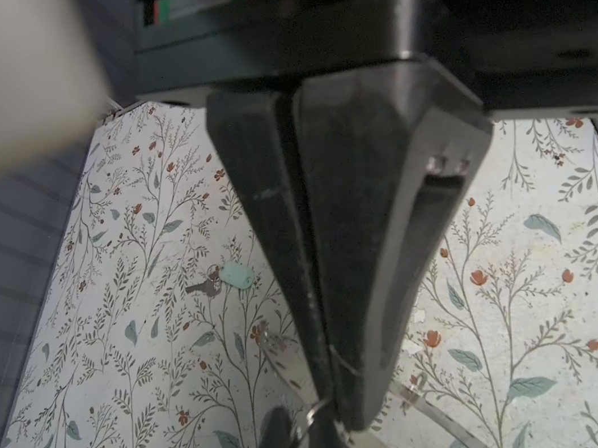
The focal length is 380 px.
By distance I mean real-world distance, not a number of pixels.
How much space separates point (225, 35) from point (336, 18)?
0.079 feet

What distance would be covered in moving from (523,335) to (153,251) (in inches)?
16.58

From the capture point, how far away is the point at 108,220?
0.58m

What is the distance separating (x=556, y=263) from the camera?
0.28 metres

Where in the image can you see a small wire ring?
(304, 442)

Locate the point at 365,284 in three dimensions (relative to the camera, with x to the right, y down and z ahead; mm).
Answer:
(13, 11, 74)

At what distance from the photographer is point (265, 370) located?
0.36 meters

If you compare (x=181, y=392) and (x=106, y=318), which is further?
(x=106, y=318)

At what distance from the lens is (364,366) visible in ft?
0.28

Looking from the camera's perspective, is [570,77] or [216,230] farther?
[216,230]

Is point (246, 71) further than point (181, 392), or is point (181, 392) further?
point (181, 392)

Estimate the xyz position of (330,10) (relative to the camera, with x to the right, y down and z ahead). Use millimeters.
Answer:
(5, -32, 60)

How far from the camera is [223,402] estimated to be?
1.208 ft

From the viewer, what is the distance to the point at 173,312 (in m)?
0.45

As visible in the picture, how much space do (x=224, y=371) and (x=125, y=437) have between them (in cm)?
13.4

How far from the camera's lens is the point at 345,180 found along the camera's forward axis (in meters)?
0.07

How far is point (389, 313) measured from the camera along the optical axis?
0.306 feet

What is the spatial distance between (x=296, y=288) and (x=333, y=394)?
2.8 centimetres
